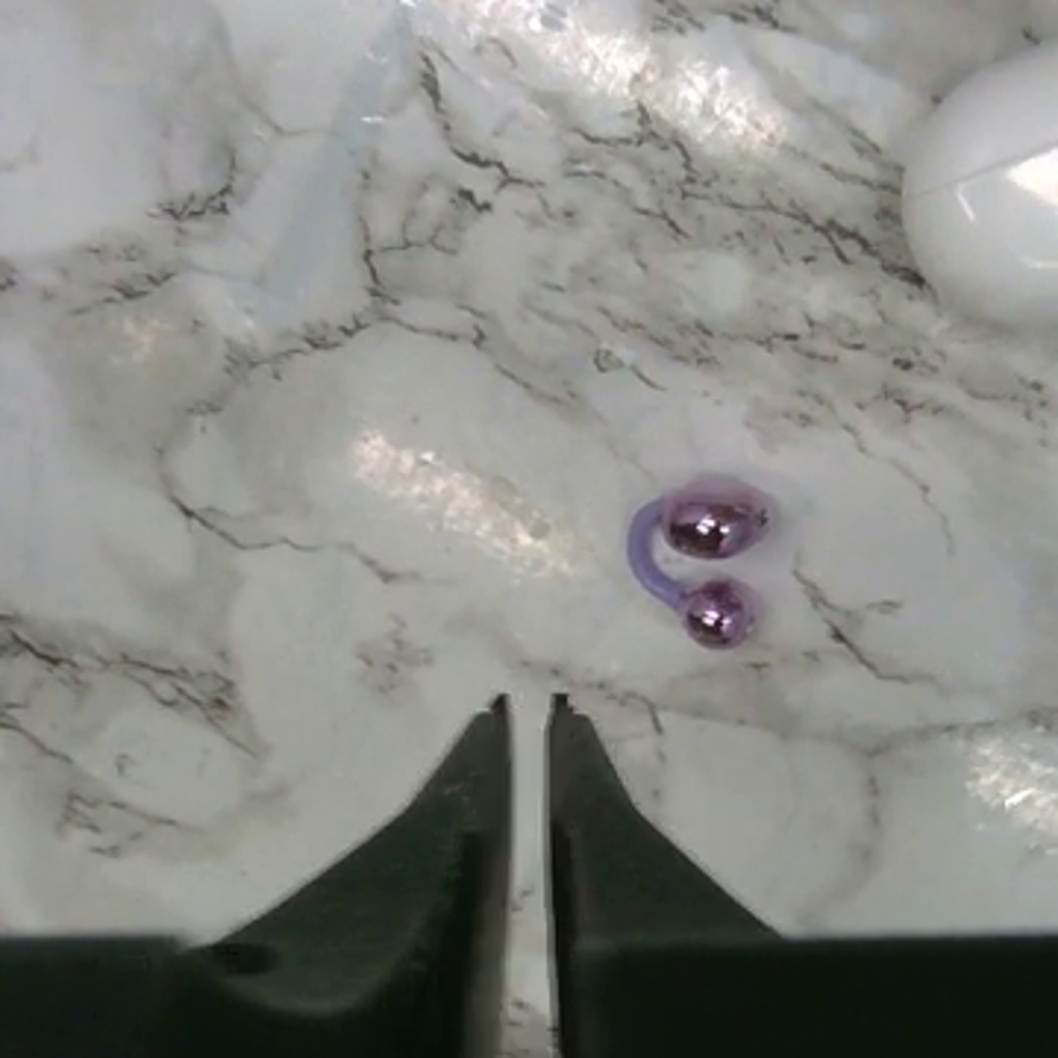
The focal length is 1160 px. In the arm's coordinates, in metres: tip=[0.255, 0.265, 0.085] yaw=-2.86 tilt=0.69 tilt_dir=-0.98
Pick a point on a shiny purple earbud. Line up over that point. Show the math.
Shiny purple earbud: at (709, 518)
Where the gripper would land: (637, 609)
Gap right in the picture ~ 0.014 m
Gap up in the picture ~ 0.019 m
Picture right, in the arm's axes = (cos(yaw), sin(yaw)) = (cos(-2.86), sin(-2.86)) = (-0.961, -0.278)
Picture up, in the arm's axes = (-sin(yaw), cos(yaw)) = (0.278, -0.961)
Move = gap right * picture right + gap up * picture up = 0.014 * (-0.961, -0.278) + 0.019 * (0.278, -0.961) = (-0.008, -0.022) m
Goal = tip + move = (0.255, 0.265) + (-0.008, -0.022) = (0.247, 0.243) m
Distance to move = sqrt((-0.008)**2 + (-0.022)**2) = 0.023 m
Lined up before the move (within 0.02 m)? 0.023 >= 0.02, so no
